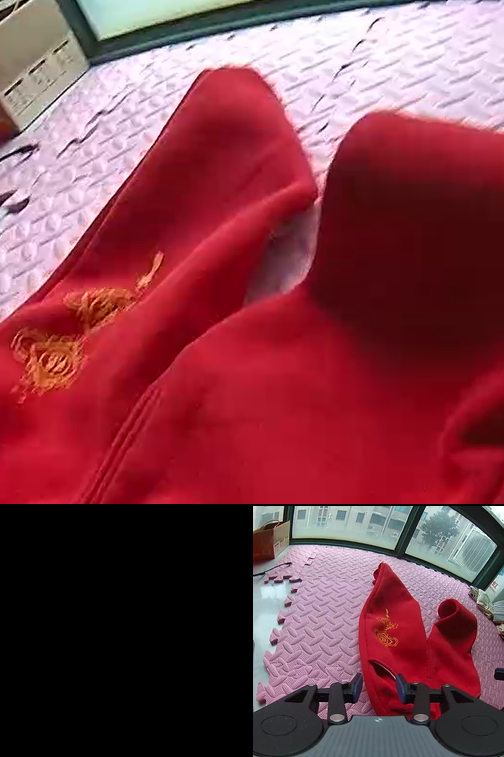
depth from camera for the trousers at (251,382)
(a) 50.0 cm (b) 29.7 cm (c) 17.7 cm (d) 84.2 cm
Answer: (b) 29.7 cm
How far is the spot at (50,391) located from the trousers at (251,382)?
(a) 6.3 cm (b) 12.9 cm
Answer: (b) 12.9 cm
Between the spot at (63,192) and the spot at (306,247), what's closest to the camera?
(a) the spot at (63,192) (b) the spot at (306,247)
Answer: (b) the spot at (306,247)
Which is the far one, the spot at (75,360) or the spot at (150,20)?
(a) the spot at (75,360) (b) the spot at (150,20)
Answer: (b) the spot at (150,20)
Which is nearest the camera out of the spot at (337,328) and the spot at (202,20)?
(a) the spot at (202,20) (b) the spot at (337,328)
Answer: (b) the spot at (337,328)
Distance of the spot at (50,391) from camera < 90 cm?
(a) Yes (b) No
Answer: (a) Yes
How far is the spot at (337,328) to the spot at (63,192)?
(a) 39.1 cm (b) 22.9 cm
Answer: (a) 39.1 cm
